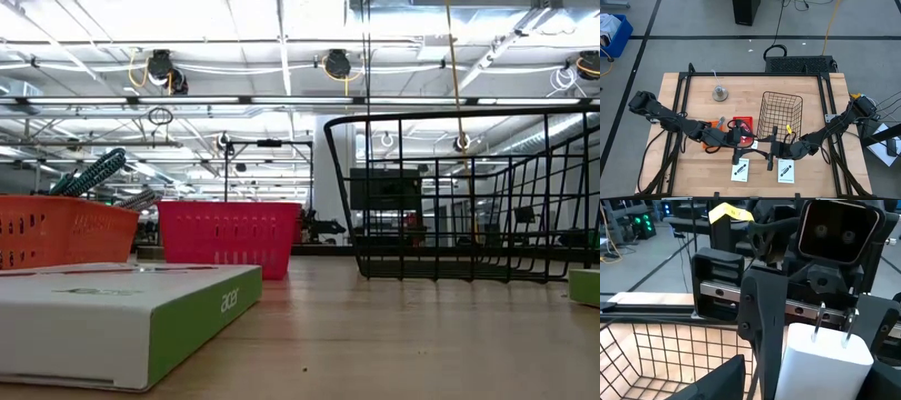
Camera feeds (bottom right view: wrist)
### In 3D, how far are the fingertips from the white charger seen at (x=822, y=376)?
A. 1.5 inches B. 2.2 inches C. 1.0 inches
C. 1.0 inches

